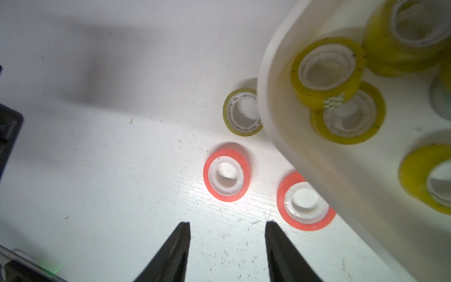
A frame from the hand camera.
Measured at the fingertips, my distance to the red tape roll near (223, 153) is 84 mm.
